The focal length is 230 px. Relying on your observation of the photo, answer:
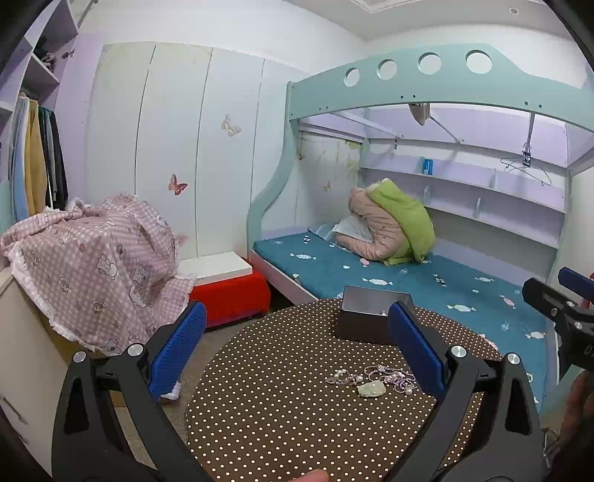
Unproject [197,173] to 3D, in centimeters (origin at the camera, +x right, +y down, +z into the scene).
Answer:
(-62.7, -41.0, 129.4)

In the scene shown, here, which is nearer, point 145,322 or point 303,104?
point 145,322

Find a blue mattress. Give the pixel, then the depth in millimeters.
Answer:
(408, 281), 1197 millimeters

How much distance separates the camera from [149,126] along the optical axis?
3.322ft

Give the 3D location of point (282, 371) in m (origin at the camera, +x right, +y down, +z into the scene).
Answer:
(-0.023, 0.207, 0.312)

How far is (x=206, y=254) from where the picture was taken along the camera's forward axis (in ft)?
4.869

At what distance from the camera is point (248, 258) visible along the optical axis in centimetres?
166.8

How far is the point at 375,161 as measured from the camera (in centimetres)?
198.9

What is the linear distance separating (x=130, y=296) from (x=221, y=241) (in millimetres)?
973

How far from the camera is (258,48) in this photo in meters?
1.213

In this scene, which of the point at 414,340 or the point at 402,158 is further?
the point at 402,158

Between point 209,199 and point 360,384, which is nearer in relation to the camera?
point 360,384

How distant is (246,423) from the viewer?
21.4cm

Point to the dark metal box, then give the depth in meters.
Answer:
(371,315), 0.362 meters

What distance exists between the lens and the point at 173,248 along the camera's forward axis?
1063mm

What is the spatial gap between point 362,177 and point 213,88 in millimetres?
1568

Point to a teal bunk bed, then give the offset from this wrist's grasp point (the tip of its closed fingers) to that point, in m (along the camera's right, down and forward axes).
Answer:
(427,89), offset (0.545, -0.662, 0.555)

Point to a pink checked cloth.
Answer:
[92,267]

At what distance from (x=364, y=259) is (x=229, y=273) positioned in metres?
0.874

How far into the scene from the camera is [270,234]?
1734 millimetres

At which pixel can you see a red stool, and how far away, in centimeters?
[230,293], 126.4 centimeters

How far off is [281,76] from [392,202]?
1.233 m
